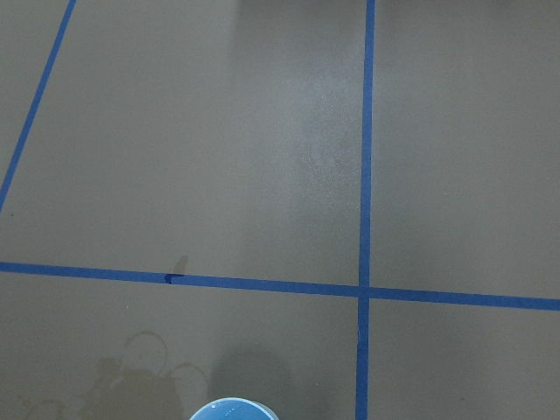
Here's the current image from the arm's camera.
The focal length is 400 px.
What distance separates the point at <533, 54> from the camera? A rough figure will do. About 445 millimeters.
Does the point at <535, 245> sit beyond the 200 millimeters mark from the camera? Yep.
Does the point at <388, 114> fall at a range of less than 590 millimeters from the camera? Yep.
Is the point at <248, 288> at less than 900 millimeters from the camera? Yep.
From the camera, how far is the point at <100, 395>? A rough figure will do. About 365 millimeters.
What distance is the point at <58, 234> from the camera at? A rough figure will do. About 425 millimeters.
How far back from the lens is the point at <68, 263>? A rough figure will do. About 413 millimeters.
